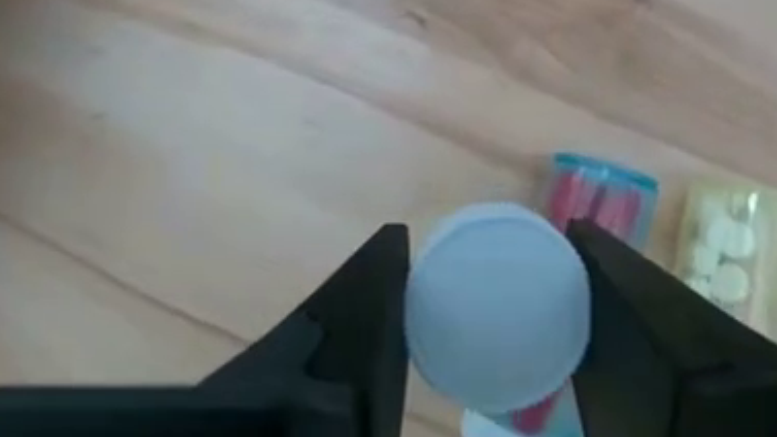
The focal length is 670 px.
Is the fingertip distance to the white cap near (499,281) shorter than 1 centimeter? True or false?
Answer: False.
